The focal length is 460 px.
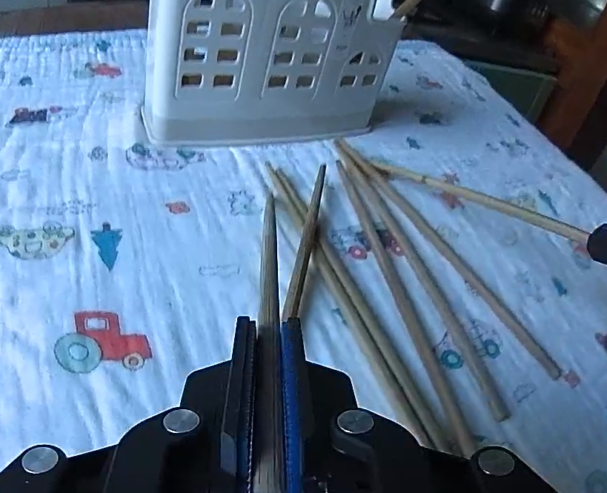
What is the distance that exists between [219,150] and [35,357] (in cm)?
20.2

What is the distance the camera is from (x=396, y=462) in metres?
0.066

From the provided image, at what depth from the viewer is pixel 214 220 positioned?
274 millimetres

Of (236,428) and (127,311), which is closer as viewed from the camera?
(236,428)

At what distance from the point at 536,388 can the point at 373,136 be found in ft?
0.826

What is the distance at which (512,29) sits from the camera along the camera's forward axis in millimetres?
959

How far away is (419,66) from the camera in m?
0.561

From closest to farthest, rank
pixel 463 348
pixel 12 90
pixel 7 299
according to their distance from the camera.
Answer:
1. pixel 7 299
2. pixel 463 348
3. pixel 12 90

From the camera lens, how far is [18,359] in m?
0.180

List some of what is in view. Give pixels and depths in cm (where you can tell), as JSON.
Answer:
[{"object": "white utensil caddy", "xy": [265, 75], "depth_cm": 30.4}, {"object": "wooden chopstick", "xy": [269, 271]}]

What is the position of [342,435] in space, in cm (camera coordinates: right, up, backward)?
(0.7, -3.3, -7.4)

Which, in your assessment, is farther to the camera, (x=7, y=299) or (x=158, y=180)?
(x=158, y=180)

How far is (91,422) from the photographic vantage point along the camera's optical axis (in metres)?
0.173

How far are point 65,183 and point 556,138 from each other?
1.205 metres

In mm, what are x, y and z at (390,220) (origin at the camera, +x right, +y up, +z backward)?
(59, 17, -307)

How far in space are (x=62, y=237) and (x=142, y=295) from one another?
0.062 metres

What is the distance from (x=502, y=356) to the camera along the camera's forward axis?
0.839ft

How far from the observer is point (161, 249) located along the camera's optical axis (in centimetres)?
24.8
